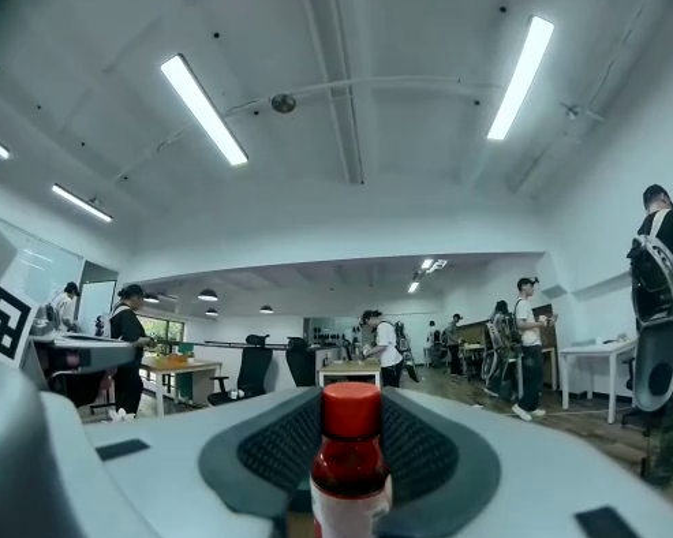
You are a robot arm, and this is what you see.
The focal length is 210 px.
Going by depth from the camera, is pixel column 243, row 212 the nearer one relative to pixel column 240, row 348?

no

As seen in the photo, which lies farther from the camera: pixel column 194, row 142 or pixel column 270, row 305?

pixel column 270, row 305

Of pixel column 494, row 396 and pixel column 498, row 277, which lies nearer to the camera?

pixel column 494, row 396

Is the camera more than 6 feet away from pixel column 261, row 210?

yes

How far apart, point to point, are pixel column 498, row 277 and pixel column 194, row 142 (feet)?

19.4 feet

